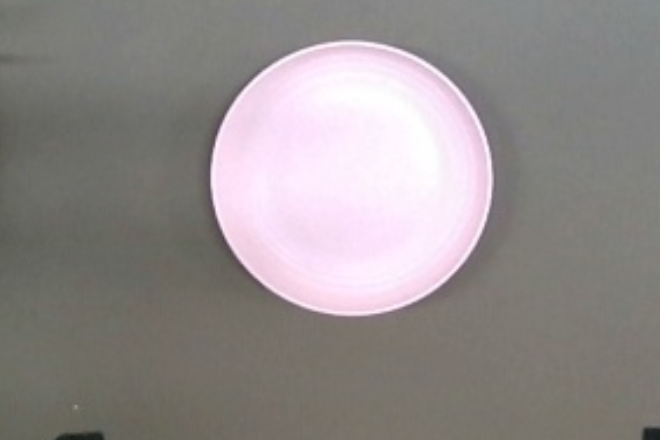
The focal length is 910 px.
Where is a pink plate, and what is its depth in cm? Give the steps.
Pixel: (349, 155)
Endpoints: (211, 179), (490, 179)
Apparent span = 490 - 211 = 279 px
Real span ~ 19.6 cm
Distance = focal length * real span / apparent span = 910 * 19.6 / 279 = 63.9 cm
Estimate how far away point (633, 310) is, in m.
0.68
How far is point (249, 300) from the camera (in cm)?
66.8
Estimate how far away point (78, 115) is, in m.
0.65
